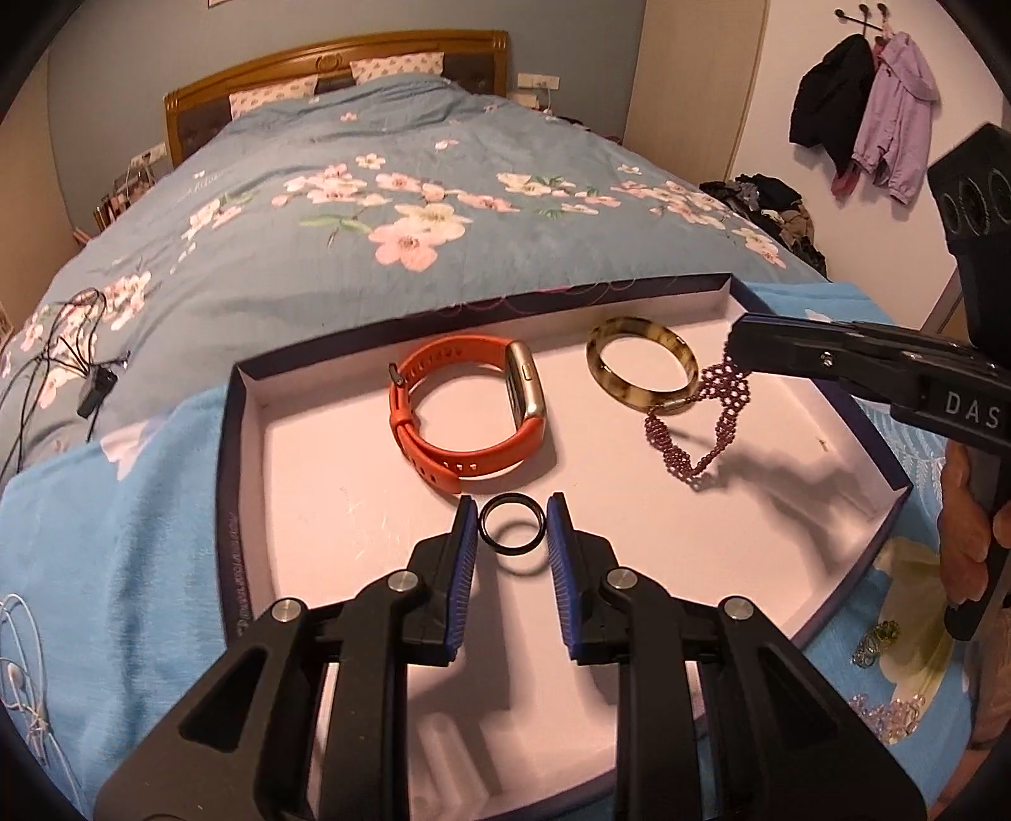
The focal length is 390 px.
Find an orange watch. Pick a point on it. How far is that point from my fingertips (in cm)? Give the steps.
Where the fingertips would meet: at (509, 508), depth ~ 13.1 cm
Orange watch: at (440, 468), depth ~ 13.4 cm
Forward = object depth - fingertip depth = 13.4 - 13.1 = 0.3 cm
Right of the fingertips ~ -2.4 cm
Down from the fingertips ~ -1.3 cm
Total distance = sqrt(forward**2 + right**2 + down**2) = sqrt(0.3**2 + (-2.4)**2 + (-1.3)**2) = 2.7 cm
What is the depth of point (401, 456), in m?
0.153
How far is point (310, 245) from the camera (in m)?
0.337
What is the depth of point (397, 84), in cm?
117.5
